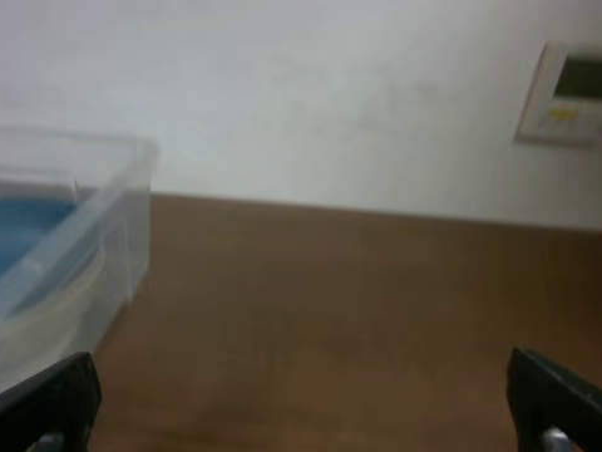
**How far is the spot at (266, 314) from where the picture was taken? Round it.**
roughly 40 cm

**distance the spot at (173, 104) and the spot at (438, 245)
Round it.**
roughly 42 cm

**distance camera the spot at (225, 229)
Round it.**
roughly 55 cm

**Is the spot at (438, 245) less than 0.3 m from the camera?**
no

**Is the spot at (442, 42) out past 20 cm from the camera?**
yes

